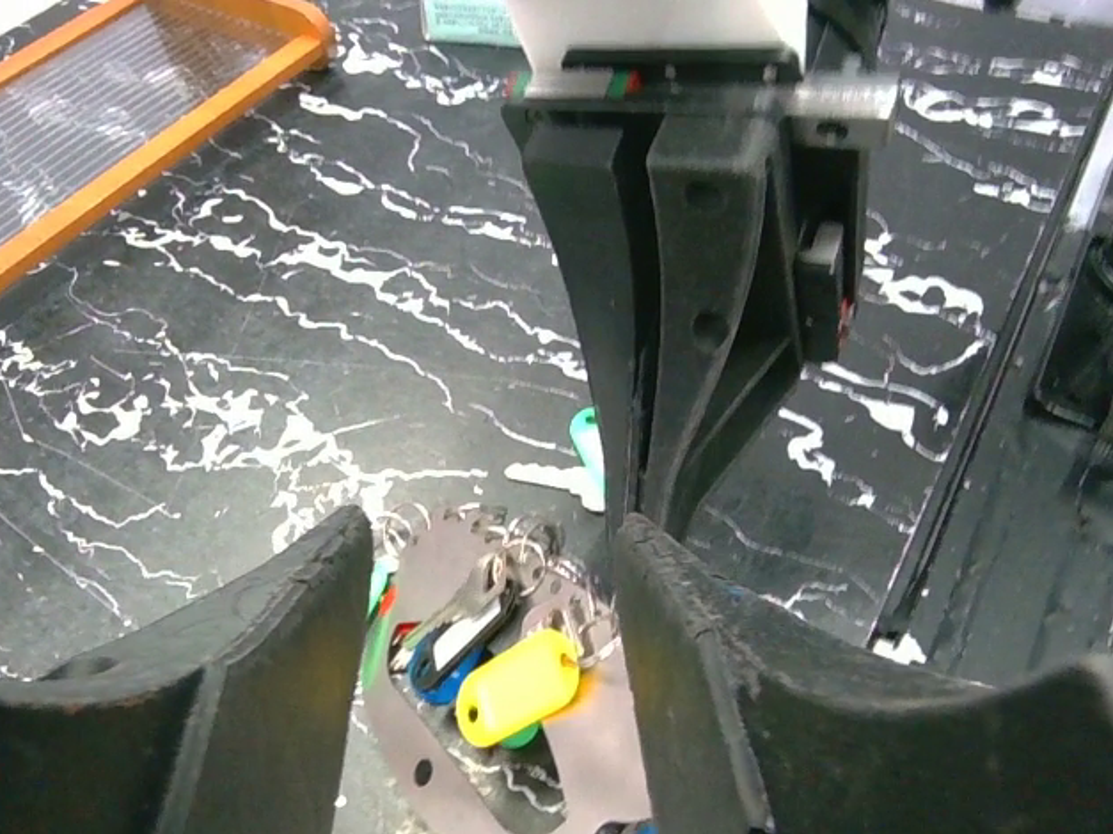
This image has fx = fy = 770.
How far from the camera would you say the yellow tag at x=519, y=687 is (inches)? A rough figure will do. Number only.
8
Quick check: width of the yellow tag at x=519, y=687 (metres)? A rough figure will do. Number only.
0.02
